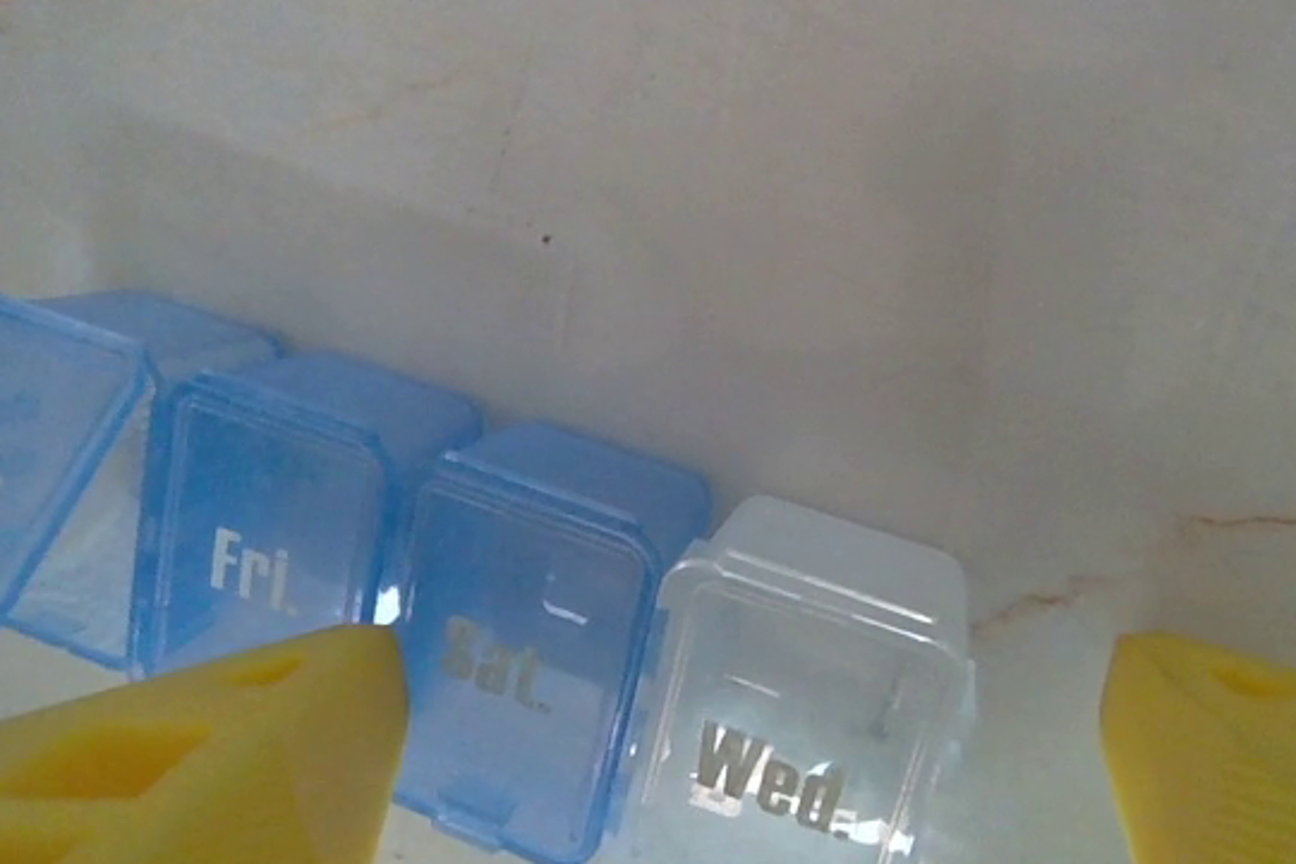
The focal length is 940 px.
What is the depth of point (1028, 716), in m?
0.10
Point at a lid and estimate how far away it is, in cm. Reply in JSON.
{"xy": [547, 530], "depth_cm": 8.9}
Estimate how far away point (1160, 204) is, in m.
0.09
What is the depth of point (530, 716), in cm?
9.2
